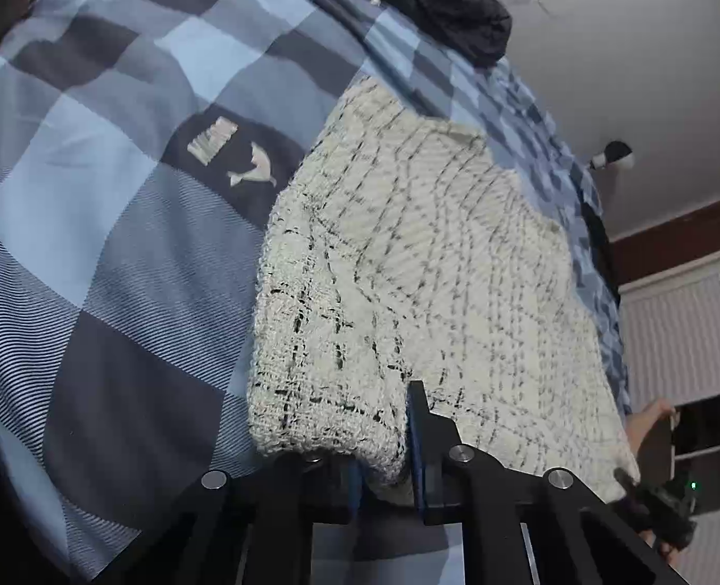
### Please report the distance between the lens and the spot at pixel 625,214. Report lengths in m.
2.33

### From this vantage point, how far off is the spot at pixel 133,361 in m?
0.10

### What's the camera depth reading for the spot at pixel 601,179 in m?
2.12

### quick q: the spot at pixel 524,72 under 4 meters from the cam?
Yes

